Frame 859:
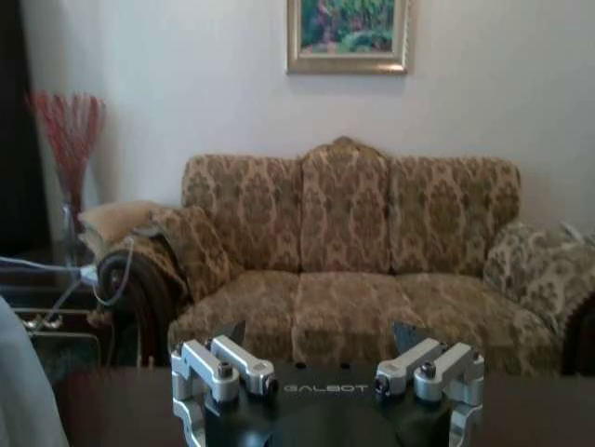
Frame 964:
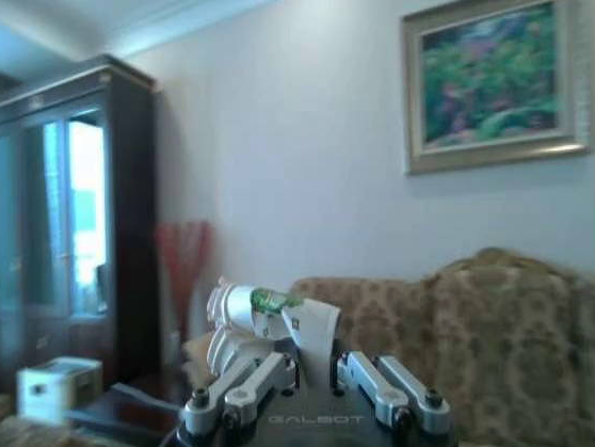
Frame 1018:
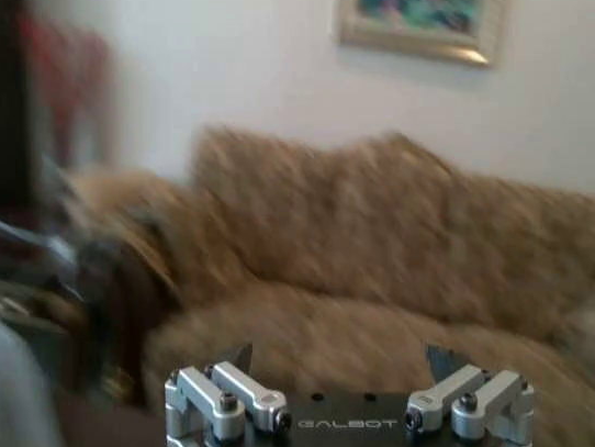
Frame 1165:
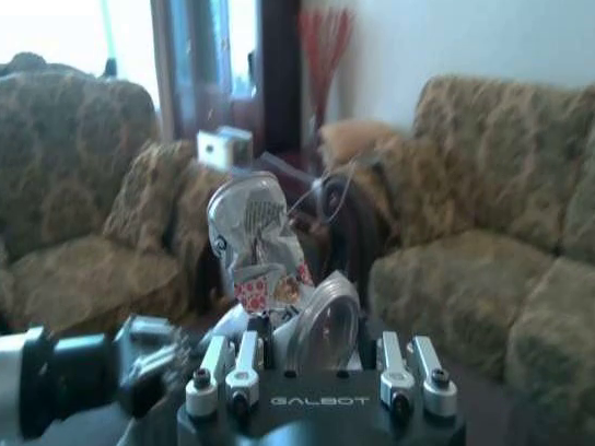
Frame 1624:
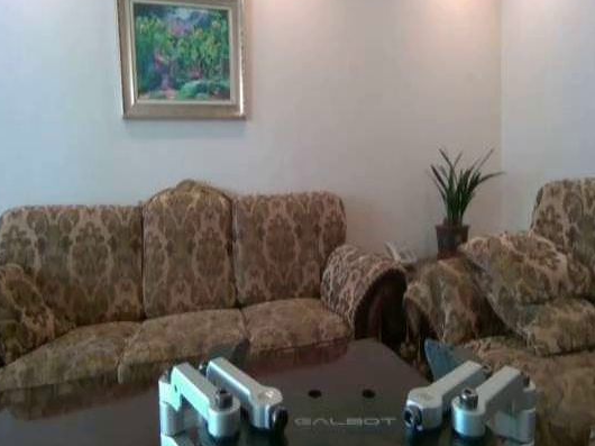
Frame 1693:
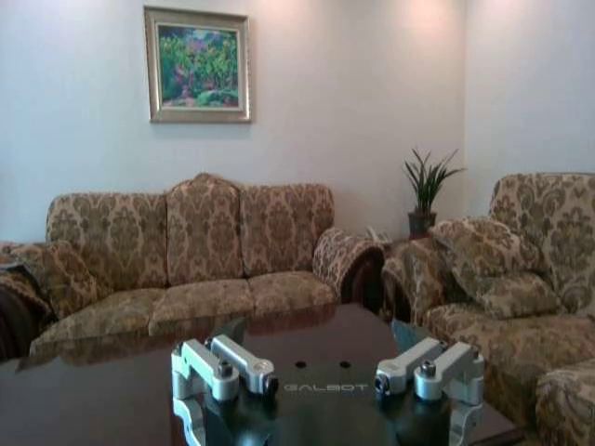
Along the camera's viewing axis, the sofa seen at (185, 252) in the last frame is 2.20 metres out.
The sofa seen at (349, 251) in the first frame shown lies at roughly 1.80 metres from the camera.
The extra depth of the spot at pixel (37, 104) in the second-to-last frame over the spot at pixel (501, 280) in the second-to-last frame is 0.79 metres.
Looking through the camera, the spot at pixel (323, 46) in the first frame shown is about 2.01 metres away.
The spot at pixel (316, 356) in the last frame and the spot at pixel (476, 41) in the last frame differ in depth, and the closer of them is the spot at pixel (316, 356) in the last frame.
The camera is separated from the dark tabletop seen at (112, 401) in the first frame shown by 0.79 metres.
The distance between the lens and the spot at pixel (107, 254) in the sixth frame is 2.06 metres.
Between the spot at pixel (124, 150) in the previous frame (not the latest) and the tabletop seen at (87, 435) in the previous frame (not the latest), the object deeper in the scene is the spot at pixel (124, 150) in the previous frame (not the latest).
